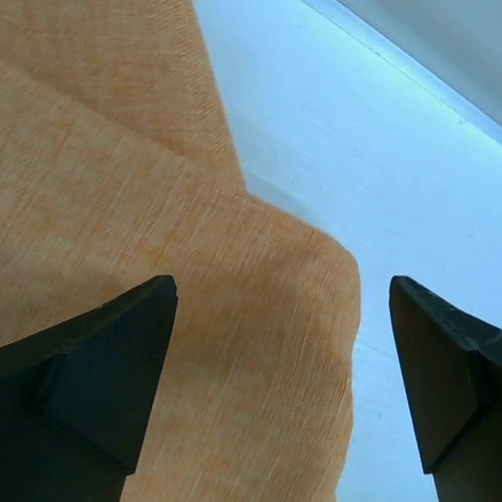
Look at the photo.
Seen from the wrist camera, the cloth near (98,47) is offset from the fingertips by 8 cm to the left.
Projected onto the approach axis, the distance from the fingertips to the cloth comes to 10 cm.
